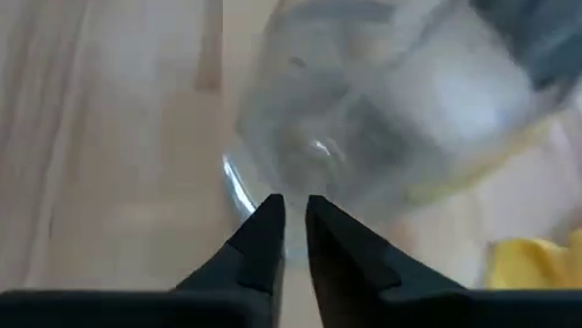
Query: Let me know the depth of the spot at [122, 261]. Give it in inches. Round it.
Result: Somewhere near 8 inches.
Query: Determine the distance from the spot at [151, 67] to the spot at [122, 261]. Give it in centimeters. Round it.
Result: Looks like 12 centimeters.
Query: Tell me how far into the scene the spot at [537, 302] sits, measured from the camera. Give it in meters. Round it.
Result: It's 0.04 meters away.
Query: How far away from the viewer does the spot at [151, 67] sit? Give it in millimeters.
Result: Close to 245 millimeters.
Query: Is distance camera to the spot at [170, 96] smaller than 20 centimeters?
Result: nope
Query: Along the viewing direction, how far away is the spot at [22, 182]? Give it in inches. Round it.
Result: I'd say 8 inches.
